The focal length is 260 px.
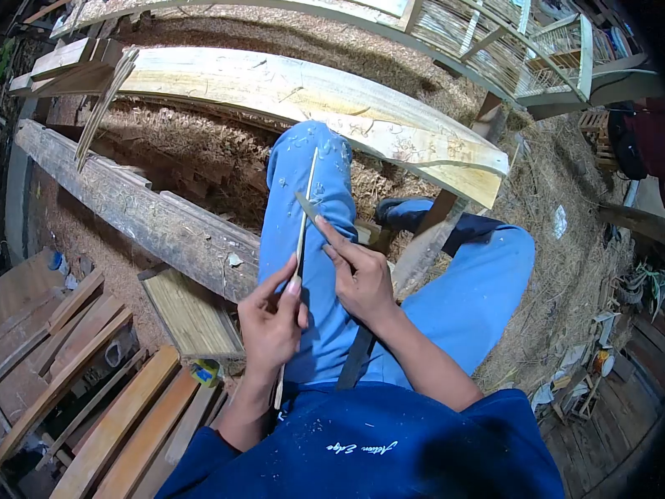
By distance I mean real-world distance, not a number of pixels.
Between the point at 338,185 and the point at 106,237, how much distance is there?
1.608m

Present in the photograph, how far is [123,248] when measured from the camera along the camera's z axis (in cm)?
110.8

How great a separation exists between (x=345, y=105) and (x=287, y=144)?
0.132 metres

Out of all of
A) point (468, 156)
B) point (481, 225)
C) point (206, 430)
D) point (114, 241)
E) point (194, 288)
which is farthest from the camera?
point (114, 241)

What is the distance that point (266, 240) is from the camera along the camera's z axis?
1.137 ft

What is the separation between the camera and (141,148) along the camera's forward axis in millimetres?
829

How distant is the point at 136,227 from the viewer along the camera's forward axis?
47.5 centimetres

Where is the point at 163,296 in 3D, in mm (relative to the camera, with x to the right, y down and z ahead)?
(-627, 176, 791)

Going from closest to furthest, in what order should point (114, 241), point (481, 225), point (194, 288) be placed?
point (481, 225)
point (194, 288)
point (114, 241)

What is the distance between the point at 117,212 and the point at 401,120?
673 mm

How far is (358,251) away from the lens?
315 millimetres

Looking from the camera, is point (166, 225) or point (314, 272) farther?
point (166, 225)

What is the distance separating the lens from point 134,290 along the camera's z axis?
43.95 inches

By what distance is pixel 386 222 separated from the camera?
2.843 ft

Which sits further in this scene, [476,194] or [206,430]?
[476,194]

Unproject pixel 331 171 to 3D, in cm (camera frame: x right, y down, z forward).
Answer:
(-0.1, -10.3, 33.1)

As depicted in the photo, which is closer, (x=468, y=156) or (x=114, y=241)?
(x=468, y=156)

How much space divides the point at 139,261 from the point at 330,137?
51.50 inches

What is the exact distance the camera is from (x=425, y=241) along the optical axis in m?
0.529

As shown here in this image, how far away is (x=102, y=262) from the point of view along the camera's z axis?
1121mm

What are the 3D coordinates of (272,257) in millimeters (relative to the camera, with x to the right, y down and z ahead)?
(-80, 10, 335)

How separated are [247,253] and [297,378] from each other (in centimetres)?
25.1

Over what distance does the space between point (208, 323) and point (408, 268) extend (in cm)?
68.2
